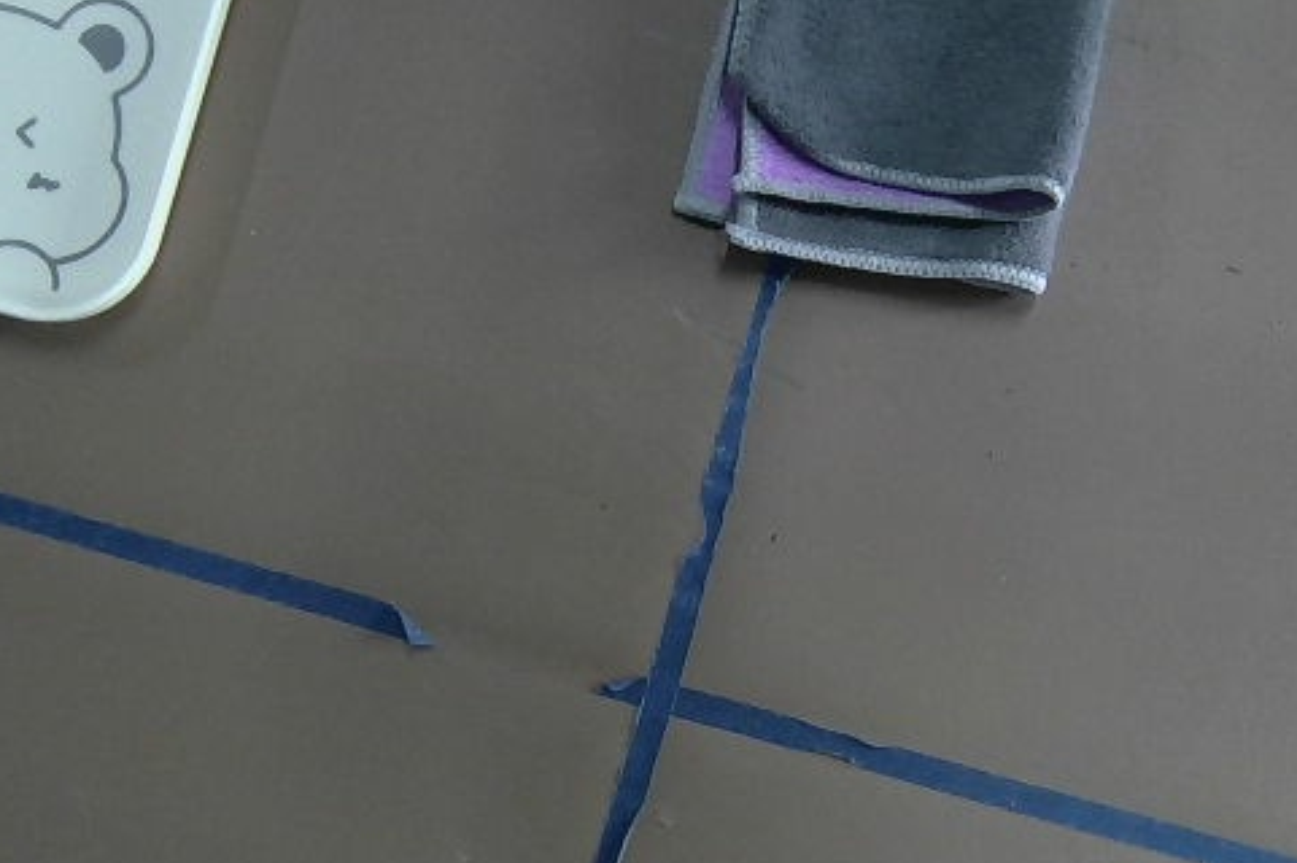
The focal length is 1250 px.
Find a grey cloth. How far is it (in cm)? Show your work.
Location: (912, 41)
Endpoints: (725, 23), (1089, 98)
Size in pixels = √((1089 − 725)² + (98 − 23)²) = 372 px
Physical size ≈ 11.5 cm
Depth = focal length × physical size / size in pixels = 1250 × 11.5 / 372 = 38.6 cm
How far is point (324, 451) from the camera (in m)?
0.400
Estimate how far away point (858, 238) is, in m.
0.393
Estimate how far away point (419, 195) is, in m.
0.405
